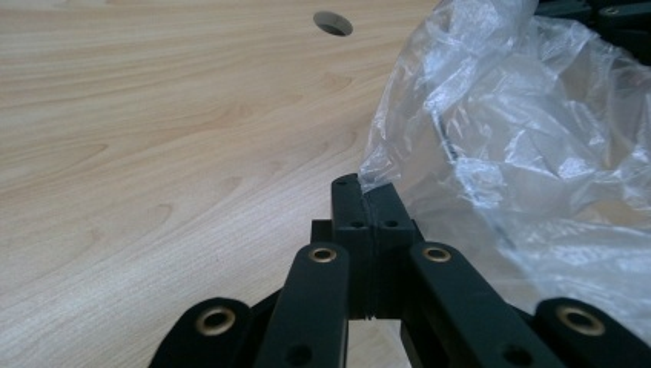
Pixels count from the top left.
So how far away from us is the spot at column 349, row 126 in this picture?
It's 30.8 cm away.
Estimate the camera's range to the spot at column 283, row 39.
I'd say 35.4 cm.
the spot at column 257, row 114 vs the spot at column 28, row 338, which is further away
Farther: the spot at column 257, row 114
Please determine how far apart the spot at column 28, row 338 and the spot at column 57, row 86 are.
Straight line: 17.5 cm.
